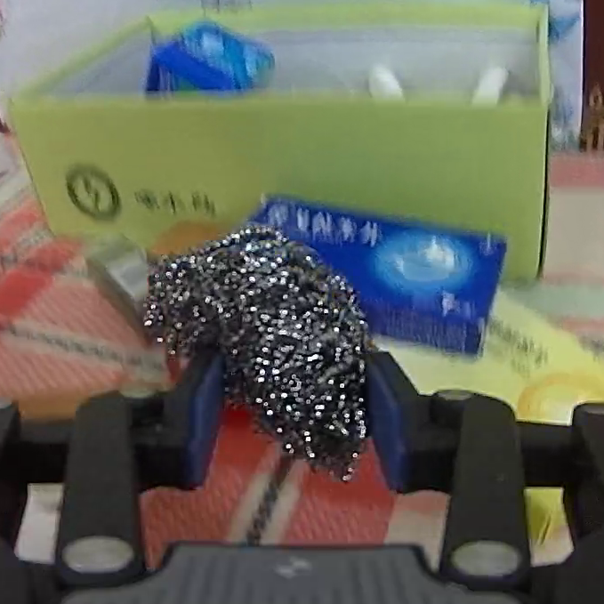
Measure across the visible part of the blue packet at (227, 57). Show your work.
Actual span ≈ 7.1 cm
Opposite edges: (149, 57), (272, 57)
Span in the image = 272 - 149 = 123 px
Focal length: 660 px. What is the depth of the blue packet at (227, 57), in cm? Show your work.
Depth = focal length * actual span / span in the image = 660 * 7.1 / 123 = 38.1 cm
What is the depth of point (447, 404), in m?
0.098
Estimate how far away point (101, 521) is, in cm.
6.3
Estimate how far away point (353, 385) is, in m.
0.130
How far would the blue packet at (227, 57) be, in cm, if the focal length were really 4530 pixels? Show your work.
Depth = focal length * actual span / span in the image = 4530 * 7.1 / 123 = 261.5 cm
